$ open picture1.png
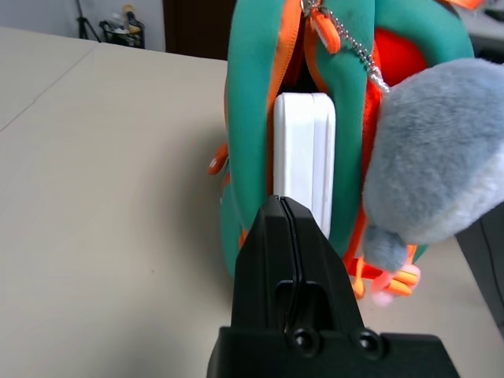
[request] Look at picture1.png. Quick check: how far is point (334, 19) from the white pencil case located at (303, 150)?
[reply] 6.4 cm
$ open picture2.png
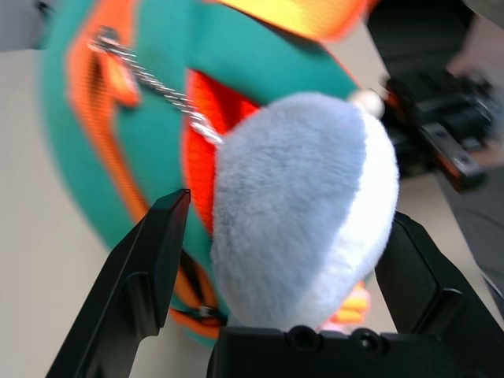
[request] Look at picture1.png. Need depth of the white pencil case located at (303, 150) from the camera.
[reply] 15.8 cm
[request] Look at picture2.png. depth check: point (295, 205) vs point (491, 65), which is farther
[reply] point (491, 65)
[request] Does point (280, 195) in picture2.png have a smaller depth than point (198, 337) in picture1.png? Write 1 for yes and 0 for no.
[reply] 1
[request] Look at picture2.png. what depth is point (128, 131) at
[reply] 11.7 cm
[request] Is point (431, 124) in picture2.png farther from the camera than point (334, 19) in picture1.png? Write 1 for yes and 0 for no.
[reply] 1
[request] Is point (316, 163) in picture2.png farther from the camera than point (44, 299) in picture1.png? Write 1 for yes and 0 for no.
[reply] 0
